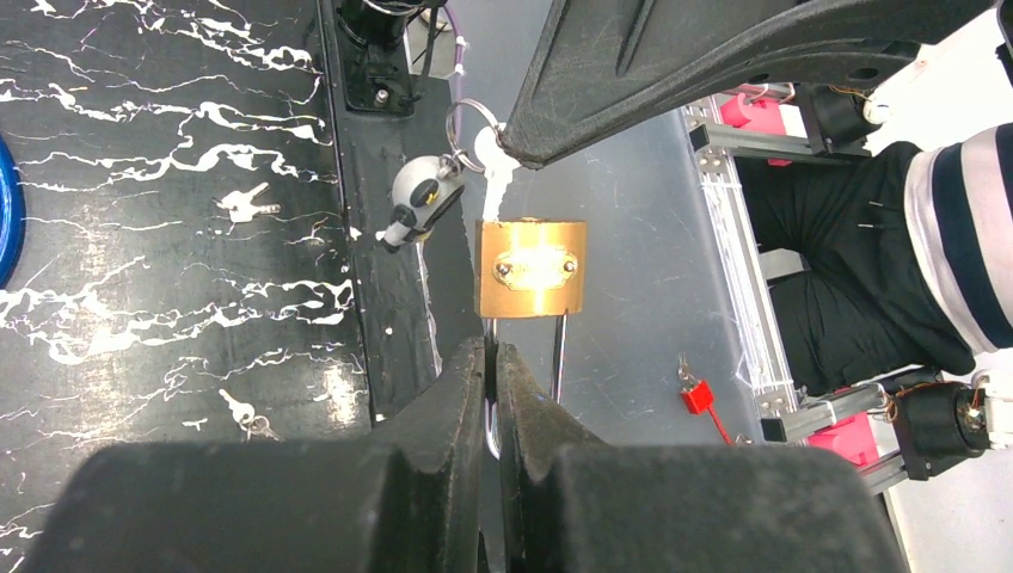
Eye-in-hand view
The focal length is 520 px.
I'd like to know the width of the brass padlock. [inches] 1.2 inches.
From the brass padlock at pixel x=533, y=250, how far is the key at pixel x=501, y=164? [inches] 1.1 inches.
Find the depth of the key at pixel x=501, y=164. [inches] 5.7 inches.
